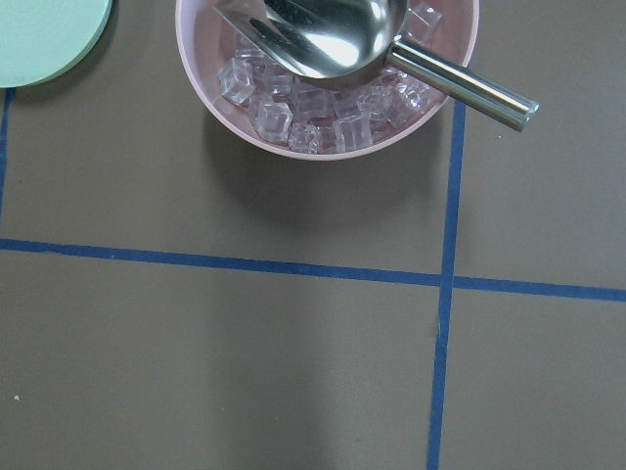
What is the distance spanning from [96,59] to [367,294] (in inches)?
12.77

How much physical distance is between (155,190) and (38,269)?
0.128m

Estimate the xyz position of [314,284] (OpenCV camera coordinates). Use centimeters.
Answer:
(0.1, 4.4, 39.1)

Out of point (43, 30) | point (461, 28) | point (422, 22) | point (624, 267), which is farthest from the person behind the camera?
point (43, 30)

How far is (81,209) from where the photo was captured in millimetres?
406

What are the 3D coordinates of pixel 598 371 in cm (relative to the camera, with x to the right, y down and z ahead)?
(23.7, 11.5, 37.4)

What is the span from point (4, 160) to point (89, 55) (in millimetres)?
124

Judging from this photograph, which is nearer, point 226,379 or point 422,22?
point 422,22

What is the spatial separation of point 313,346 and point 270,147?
17.6 centimetres

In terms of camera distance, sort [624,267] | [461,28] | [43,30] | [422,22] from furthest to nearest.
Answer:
[43,30]
[624,267]
[422,22]
[461,28]

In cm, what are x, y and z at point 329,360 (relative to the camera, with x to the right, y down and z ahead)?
(1.4, 10.9, 38.7)

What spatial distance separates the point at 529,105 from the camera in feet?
0.871

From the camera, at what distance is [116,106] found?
1.340 feet

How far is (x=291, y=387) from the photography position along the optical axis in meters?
0.388

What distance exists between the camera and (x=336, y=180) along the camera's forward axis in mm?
393

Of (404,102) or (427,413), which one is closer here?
(404,102)

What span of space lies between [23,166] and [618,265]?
52.8 cm

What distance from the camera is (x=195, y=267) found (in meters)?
0.398

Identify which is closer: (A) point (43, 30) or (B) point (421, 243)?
(B) point (421, 243)

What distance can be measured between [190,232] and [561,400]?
34.6cm

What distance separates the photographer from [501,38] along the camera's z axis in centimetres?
39.1

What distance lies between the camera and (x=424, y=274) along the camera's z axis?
385 millimetres

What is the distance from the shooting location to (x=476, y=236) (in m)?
0.384
